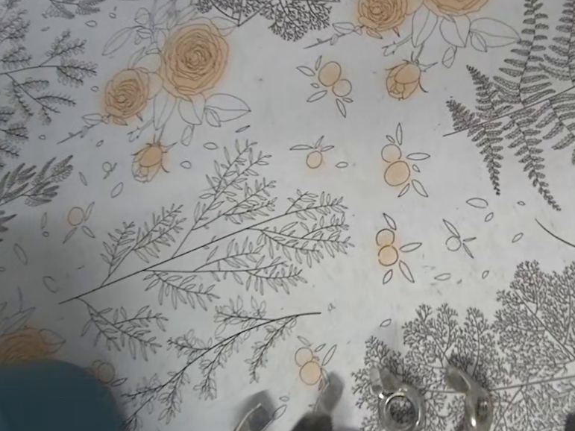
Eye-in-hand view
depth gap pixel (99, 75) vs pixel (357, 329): 0.07 metres
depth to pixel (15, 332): 0.32 metres
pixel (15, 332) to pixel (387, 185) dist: 0.20 metres
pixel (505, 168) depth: 0.21 metres
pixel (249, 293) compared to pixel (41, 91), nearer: pixel (249, 293)
